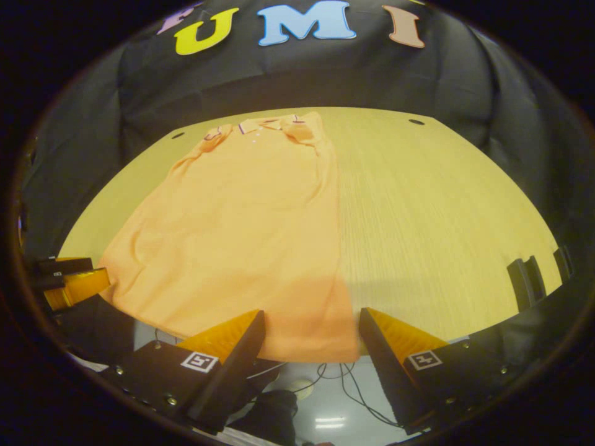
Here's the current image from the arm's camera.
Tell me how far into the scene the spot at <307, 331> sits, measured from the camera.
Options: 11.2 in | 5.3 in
5.3 in
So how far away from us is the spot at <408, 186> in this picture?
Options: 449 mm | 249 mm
249 mm
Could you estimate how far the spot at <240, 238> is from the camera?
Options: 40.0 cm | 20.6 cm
20.6 cm
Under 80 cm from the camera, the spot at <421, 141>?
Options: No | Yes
Yes
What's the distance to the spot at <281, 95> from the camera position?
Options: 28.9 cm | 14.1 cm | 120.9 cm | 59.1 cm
59.1 cm
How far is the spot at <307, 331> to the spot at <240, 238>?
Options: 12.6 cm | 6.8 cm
12.6 cm
